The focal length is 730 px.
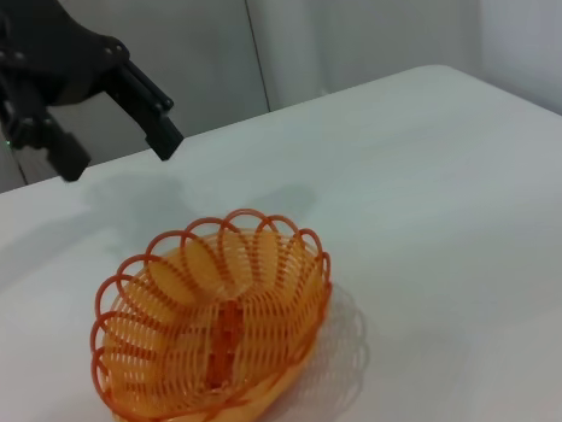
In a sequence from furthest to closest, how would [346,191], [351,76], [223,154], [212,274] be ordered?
[351,76]
[223,154]
[346,191]
[212,274]

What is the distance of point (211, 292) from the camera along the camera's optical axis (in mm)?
500

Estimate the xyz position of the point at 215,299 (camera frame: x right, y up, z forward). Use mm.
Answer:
(-45, -60, 496)

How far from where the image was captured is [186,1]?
1952 mm

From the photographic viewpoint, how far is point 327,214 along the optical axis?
58.7 centimetres

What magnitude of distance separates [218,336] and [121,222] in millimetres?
210

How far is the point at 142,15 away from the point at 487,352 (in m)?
1.69

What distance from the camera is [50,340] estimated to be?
1.636 feet

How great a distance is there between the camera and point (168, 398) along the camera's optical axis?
1.373 feet

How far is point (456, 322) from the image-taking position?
0.45 m

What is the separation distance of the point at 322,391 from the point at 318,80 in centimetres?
120.3

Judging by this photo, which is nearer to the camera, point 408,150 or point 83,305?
point 83,305

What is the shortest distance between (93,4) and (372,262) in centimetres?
157.0

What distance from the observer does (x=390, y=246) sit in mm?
531

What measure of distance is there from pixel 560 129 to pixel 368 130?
0.570ft

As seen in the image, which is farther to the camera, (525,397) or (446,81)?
(446,81)

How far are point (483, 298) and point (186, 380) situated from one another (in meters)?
0.19

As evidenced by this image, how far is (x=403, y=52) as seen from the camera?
43.41 inches

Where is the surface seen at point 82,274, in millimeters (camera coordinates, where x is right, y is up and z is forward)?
(-153, -49, 566)

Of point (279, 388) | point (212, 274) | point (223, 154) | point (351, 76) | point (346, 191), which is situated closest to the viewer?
point (279, 388)

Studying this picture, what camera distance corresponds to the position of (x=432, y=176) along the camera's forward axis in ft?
2.01

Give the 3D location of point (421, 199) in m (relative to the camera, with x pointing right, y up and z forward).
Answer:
(0.112, 0.009, 0.582)

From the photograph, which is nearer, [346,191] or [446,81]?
[346,191]
